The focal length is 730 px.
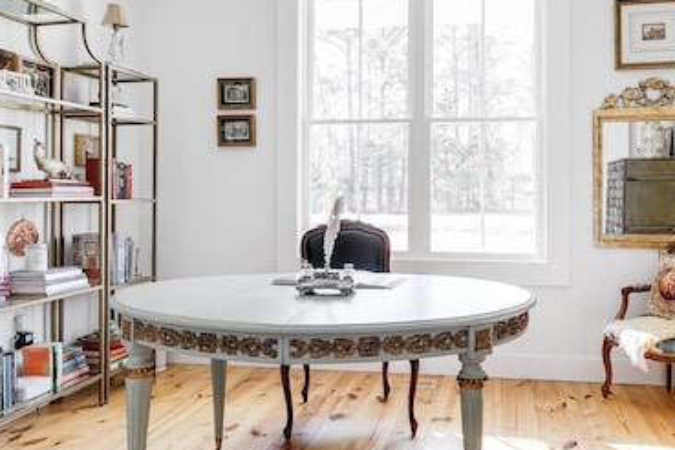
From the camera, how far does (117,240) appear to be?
427 cm

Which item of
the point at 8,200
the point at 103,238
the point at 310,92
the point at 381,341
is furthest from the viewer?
the point at 310,92

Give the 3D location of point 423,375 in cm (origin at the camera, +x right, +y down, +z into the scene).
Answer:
(54, 93, 458)

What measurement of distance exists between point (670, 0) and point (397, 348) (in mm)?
3106

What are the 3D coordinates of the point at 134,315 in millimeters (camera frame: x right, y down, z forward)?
(-656, 289, 2417)

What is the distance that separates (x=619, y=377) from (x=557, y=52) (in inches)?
78.0

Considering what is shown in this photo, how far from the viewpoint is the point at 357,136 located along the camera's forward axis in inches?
187

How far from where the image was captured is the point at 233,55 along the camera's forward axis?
4.82m

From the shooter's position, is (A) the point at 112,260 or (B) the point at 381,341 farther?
(A) the point at 112,260

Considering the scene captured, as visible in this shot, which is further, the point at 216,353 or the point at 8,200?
the point at 8,200

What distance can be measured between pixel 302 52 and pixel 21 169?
1.90 m

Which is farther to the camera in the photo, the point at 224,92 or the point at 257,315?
the point at 224,92

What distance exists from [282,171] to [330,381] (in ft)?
4.46

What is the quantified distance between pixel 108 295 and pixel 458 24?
2.66m

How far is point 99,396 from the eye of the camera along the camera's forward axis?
13.4 ft

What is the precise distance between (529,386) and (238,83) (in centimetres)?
264

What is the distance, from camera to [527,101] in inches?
177

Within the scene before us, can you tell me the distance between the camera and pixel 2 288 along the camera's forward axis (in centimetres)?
353

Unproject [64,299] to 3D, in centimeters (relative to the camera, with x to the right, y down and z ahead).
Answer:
(-147, 39, 403)

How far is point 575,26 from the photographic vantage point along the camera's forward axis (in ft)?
14.0

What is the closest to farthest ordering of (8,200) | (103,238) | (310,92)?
(8,200)
(103,238)
(310,92)

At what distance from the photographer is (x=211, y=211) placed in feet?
16.1

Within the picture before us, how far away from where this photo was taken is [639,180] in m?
4.25
